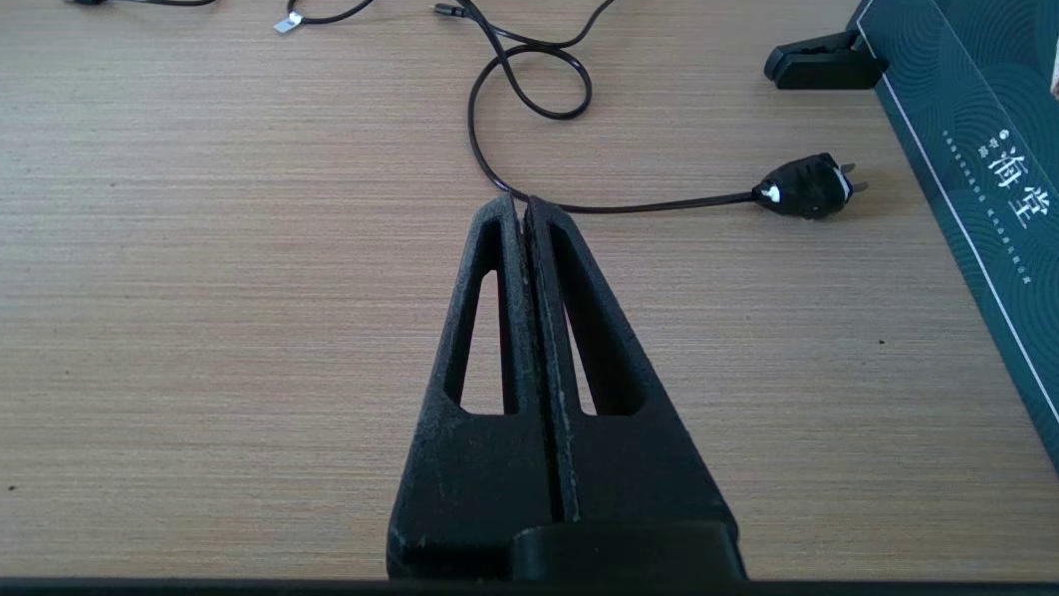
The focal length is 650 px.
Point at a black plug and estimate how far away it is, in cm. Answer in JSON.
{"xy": [807, 190], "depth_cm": 33.3}
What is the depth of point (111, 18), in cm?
42.9
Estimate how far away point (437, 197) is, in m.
0.345
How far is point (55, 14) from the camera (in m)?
0.431
